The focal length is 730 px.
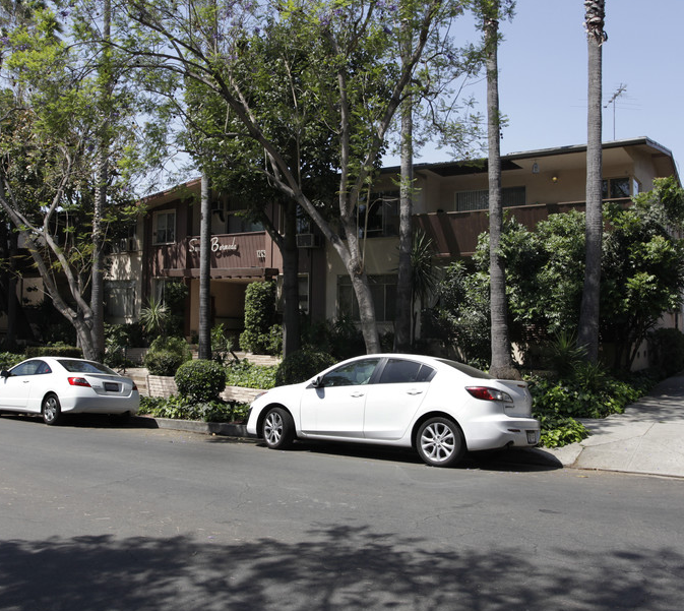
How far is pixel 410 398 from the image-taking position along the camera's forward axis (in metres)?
9.91

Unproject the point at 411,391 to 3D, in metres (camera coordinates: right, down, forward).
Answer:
(0.94, 1.17, 9.92)

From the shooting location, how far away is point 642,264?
51.6ft

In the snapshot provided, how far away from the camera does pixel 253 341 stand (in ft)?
77.6

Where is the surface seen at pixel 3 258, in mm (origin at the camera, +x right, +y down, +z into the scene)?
(-13320, -1845, 28663)

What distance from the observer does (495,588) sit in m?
4.87

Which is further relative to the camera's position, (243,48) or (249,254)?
(249,254)

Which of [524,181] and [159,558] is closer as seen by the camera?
[159,558]

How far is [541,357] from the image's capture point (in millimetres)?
18010

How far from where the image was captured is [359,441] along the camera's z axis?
1032 cm

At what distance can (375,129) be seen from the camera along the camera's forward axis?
1341cm

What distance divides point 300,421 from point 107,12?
828cm

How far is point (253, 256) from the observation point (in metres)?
25.2

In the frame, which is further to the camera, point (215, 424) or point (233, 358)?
point (233, 358)

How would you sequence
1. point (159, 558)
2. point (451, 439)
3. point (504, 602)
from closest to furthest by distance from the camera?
point (504, 602), point (159, 558), point (451, 439)

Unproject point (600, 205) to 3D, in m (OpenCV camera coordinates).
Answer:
(5.45, -2.10, 15.27)

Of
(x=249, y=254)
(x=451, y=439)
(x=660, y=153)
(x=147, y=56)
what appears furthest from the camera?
(x=249, y=254)

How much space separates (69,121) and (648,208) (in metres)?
12.3

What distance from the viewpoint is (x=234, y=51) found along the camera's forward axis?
1341 cm

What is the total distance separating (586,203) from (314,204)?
7.49 m

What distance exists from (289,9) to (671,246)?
9.18 meters

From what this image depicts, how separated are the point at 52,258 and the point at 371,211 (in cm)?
1249

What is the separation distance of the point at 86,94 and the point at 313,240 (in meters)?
10.9
